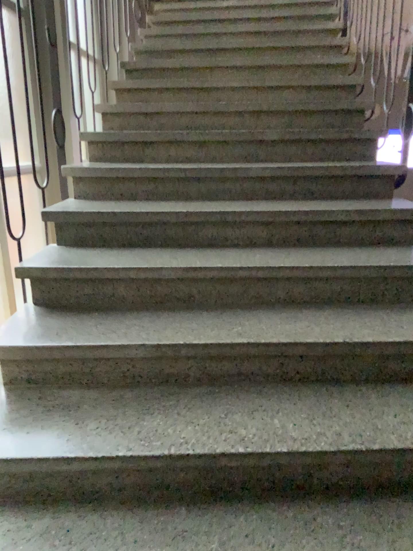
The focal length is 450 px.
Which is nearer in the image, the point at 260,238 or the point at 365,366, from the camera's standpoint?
the point at 365,366

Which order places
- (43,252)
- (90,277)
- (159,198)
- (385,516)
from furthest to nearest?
(159,198) → (43,252) → (90,277) → (385,516)

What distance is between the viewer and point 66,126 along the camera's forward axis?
2199 millimetres

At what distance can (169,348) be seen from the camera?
1.40 metres

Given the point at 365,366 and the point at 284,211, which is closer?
the point at 365,366

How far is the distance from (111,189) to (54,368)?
3.33ft

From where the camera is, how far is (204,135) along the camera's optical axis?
2.50 metres

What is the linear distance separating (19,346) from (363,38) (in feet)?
9.08

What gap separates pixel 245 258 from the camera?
1676 mm

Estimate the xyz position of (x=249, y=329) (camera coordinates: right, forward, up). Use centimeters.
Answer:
(14, 146, -19)

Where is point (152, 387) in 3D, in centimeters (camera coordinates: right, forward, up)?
(-17, 144, -38)

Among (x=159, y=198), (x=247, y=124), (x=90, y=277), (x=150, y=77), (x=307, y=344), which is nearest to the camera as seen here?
(x=307, y=344)

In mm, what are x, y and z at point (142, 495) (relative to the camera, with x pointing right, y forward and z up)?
(-167, 1191, -593)

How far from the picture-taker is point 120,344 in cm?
138

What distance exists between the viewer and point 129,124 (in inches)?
103

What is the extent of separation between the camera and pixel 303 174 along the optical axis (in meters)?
2.17

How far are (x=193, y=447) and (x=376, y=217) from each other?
1.25 m

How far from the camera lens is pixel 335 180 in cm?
214

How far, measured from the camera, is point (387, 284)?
1.66m

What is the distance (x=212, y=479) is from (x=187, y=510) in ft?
0.32

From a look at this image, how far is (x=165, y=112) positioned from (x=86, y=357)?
1.75 metres

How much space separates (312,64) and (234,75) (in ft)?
1.71

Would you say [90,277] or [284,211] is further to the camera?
[284,211]
